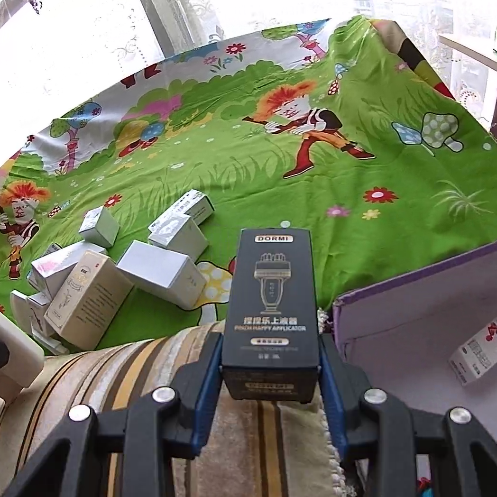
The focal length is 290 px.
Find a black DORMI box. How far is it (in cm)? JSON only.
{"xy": [271, 346], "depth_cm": 10.7}
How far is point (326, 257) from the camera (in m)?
0.260
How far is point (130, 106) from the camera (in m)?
0.548
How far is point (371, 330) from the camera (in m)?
0.301
